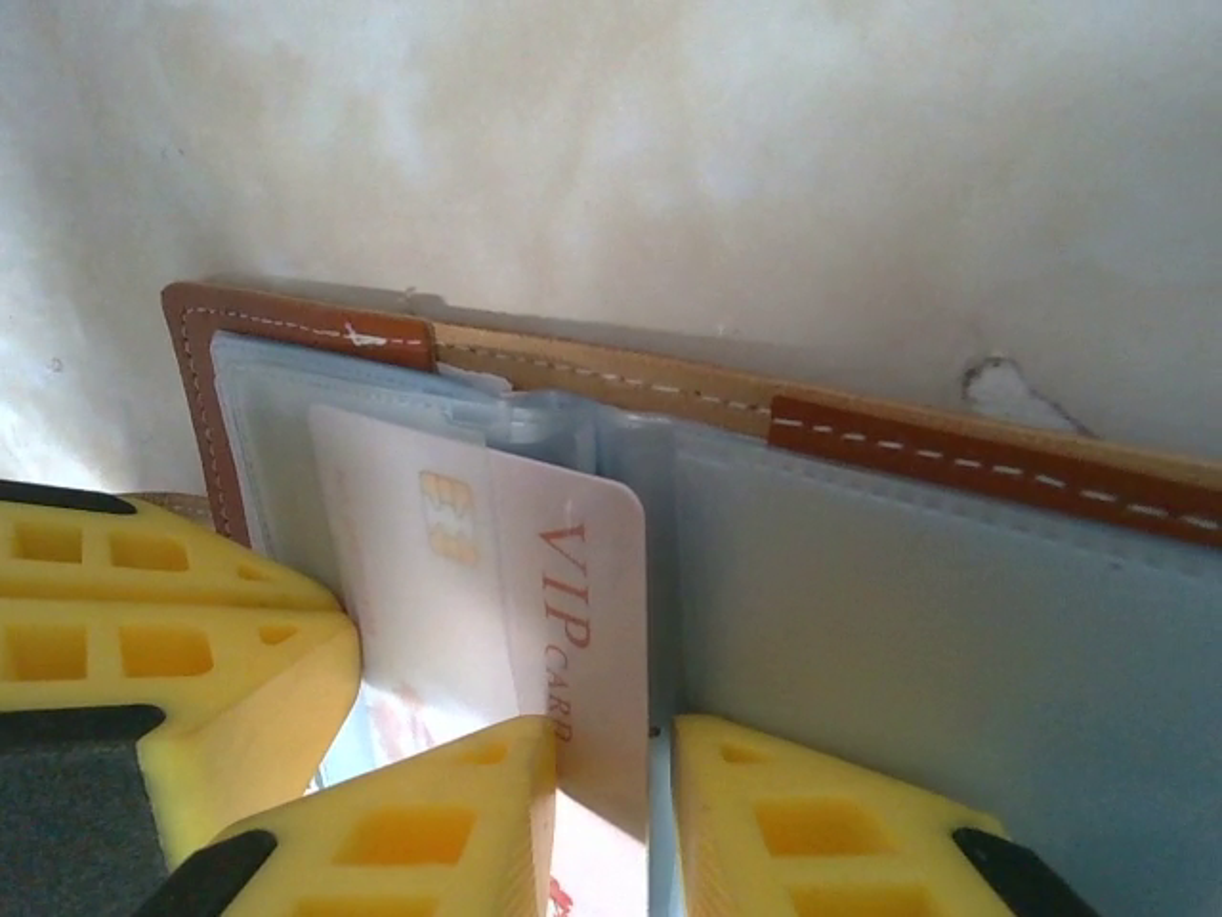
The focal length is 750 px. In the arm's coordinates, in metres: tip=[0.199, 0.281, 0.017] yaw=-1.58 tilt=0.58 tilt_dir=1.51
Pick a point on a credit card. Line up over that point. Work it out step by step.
Credit card: pixel (497, 574)
Going straight down, the gripper lands at: (616, 750)
Error right in the image ≈ -0.014 m
Error up in the image ≈ 0.023 m
Image right, in the arm's axes = (cos(yaw), sin(yaw)) = (cos(-1.58), sin(-1.58)) = (-0.009, -1.000)
Image up, in the arm's axes = (-sin(yaw), cos(yaw)) = (1.000, -0.009)
Move = error right · image right + error up · image up = -0.014 · (-0.009, -1.000) + 0.023 · (1.000, -0.009) = (0.023, 0.014) m
New position = tip + move = (0.199, 0.281) + (0.023, 0.014) = (0.222, 0.295) m
Length of the move = √(0.023² + 0.014²) = 0.027 m
Lined up to begin with (within 0.02 m)? 0.027 ≥ 0.02, so no
